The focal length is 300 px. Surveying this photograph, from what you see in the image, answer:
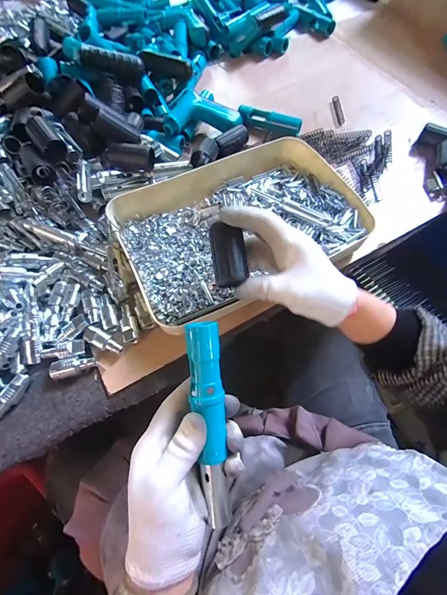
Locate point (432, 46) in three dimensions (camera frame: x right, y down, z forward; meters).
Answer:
(0.488, -0.588, 0.690)

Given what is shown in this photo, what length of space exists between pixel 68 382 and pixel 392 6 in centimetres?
116.9

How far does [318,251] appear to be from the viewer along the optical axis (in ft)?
0.942

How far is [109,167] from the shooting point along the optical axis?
461 millimetres

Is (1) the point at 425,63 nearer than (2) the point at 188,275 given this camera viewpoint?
No

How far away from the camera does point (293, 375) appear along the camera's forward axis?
538 mm

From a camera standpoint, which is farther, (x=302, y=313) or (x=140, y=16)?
(x=140, y=16)

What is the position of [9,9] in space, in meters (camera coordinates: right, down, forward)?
(-0.517, -0.698, 0.715)

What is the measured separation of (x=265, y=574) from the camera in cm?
20.9

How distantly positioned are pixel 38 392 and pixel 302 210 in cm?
41.2

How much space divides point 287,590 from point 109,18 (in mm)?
1054

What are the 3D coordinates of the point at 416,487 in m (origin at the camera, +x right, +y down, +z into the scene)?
(0.147, 0.144, 0.224)

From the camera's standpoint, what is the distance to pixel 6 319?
1.208ft

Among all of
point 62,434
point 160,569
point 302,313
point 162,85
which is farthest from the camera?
point 162,85

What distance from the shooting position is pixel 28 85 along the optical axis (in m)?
0.447

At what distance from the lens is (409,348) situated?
0.998 feet

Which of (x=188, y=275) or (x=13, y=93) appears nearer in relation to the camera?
(x=188, y=275)

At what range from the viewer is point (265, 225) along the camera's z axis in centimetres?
27.0

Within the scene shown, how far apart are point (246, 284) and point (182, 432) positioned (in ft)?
0.458

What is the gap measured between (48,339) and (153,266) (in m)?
0.158

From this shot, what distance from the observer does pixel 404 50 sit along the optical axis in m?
0.695

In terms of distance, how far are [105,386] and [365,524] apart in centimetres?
28.7

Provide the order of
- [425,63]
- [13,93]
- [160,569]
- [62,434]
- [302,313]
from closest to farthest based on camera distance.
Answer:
[160,569] < [302,313] < [62,434] < [13,93] < [425,63]
